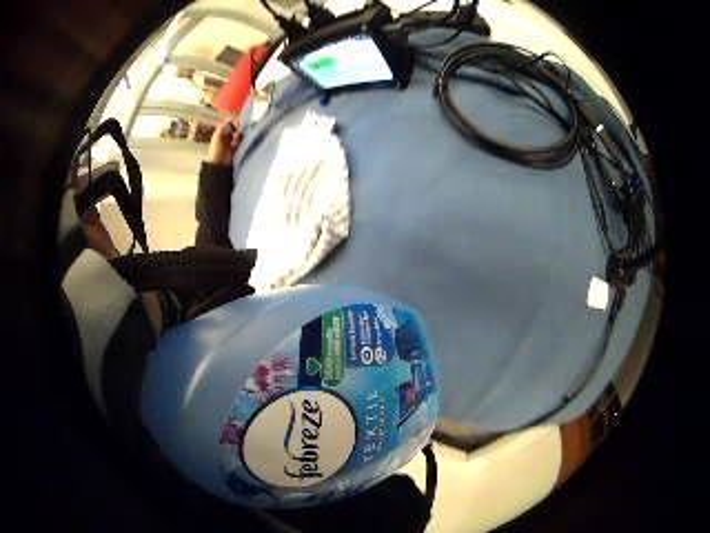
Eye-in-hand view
**Question:** Quick check: how far is pixel (442,194) from pixel (509,276)? Report lengths in m.
**Answer:** 0.092

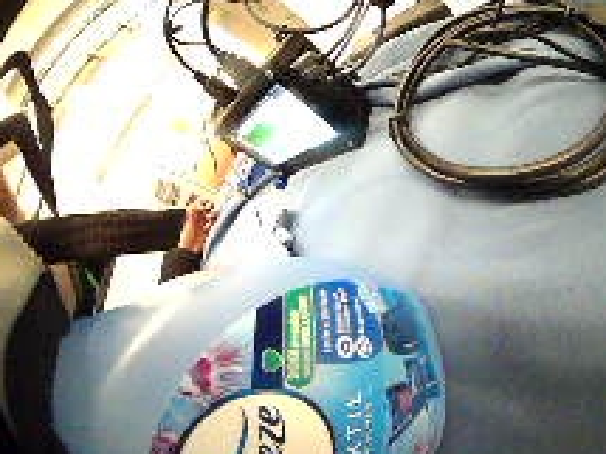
**Question:** Quick check: how far is pixel (350,221) from pixel (271,77)? Report lengths in m.
**Answer:** 0.123

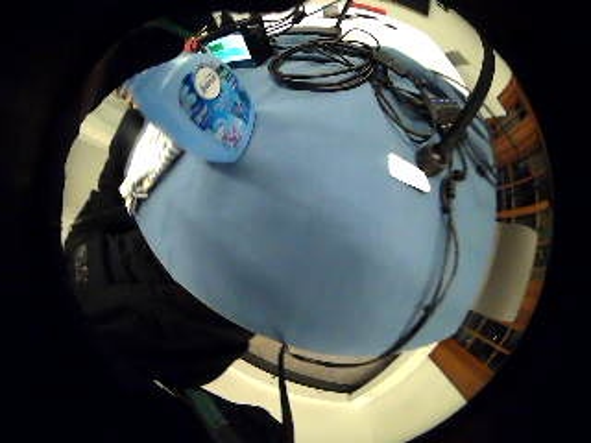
**Question:** Quick check: how far is pixel (351,274) from pixel (292,93)? Report lengths in m.
**Answer:** 0.232

